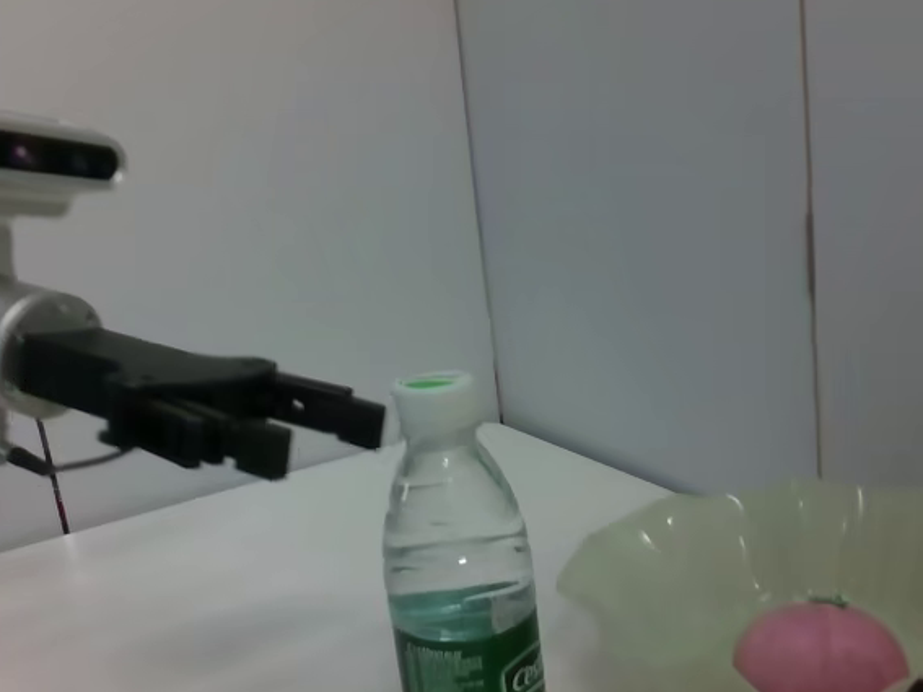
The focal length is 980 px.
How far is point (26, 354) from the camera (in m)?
0.398
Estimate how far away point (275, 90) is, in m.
0.804
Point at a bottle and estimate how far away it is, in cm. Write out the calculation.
Pixel: (466, 604)
Edge pixels: (384, 579), (531, 562)
Span in the image = sqrt((531 - 384)^2 + (579 - 562)^2) = 148 px
True span ≈ 5.9 cm
Depth = focal length * true span / span in the image = 980 * 5.9 / 148 = 39.1 cm
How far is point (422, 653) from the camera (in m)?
0.391
